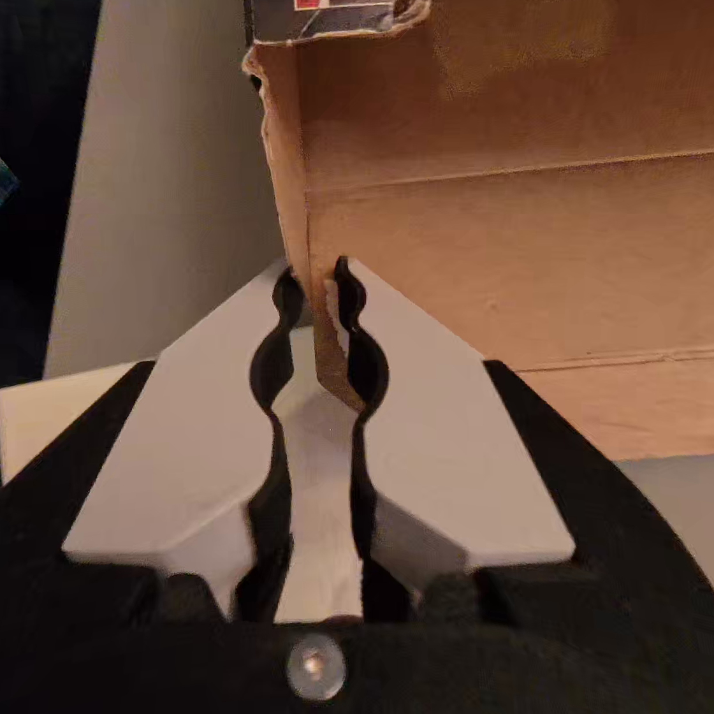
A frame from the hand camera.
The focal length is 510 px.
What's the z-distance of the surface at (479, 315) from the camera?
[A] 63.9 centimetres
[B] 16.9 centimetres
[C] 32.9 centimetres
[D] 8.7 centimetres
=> B
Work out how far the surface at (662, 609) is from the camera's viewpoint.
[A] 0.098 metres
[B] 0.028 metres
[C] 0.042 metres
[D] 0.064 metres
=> D
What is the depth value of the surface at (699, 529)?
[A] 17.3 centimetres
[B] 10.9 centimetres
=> A
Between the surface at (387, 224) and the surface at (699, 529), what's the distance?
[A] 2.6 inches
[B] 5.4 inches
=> B
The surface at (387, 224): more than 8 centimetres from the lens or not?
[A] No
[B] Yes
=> B
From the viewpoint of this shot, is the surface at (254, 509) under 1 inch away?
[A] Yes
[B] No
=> B
